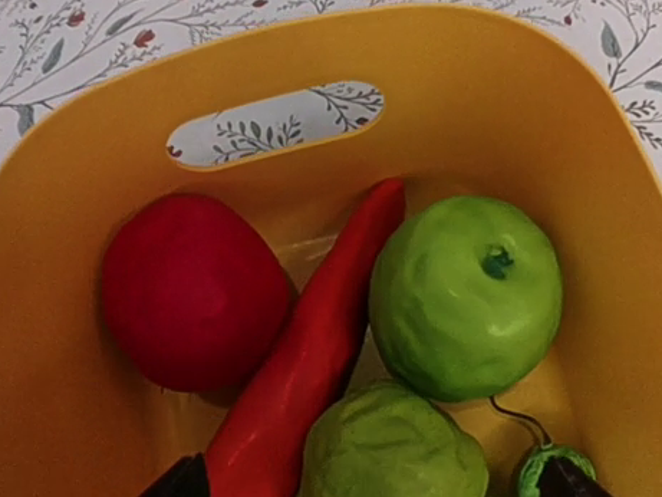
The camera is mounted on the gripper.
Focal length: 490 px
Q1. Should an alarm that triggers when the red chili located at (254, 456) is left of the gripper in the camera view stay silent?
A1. no

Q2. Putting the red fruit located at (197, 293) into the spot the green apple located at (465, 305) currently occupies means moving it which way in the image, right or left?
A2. right

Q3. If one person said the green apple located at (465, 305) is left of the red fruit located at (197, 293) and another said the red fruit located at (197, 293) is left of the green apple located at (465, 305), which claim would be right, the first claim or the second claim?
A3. the second claim

